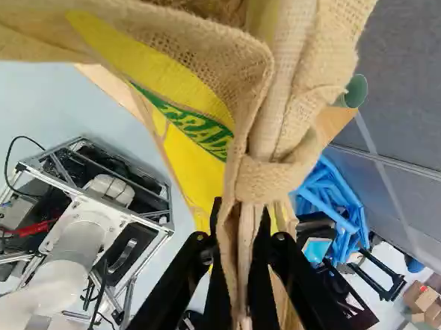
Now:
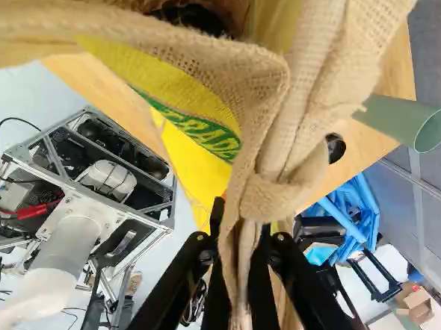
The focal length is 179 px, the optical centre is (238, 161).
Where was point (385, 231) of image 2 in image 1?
[374, 225]
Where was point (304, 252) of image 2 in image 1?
[302, 250]
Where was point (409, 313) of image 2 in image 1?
[425, 317]
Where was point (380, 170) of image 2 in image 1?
[346, 158]
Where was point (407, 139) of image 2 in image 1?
[340, 99]
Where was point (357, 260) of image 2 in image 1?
[358, 264]
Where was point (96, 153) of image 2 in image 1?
[95, 170]
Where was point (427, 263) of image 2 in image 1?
[419, 245]
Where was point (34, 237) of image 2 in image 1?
[36, 252]
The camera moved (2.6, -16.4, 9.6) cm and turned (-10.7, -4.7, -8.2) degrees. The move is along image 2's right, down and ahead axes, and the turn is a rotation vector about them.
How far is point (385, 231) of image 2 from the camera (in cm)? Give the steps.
Same point in image 1: (374, 225)
Lens distortion: small
Corrected for the turn = (374, 225) rotated by (10.7, 4.7, 8.2) degrees = (381, 212)
Parallax in y = 212 − 231 = -19 px
Pixels from centre = 212 − 161 = 51 px
Depth = (focal length × move down − pixels from centre × move ahead) / parallax = (179 × (-16.4) − 51 × 9.6) / (-19) = (-2935.6 − 489.6) / (-19) = -3425.2 / (-19) = 180.3 cm
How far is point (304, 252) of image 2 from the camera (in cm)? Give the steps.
Same point in image 1: (302, 250)
Lens distortion: small
Corrected for the turn = (302, 250) rotated by (10.7, 4.7, 8.2) degrees = (303, 222)
Parallax in y = 222 − 252 = -30 px
Pixels from centre = 222 − 161 = 61 px
Depth = (focal length × move down − pixels from centre × move ahead) / parallax = (179 × (-16.4) − 61 × 9.6) / (-30) = (-2935.6 − 585.6) / (-30) = -3521.2 / (-30) = 117.4 cm
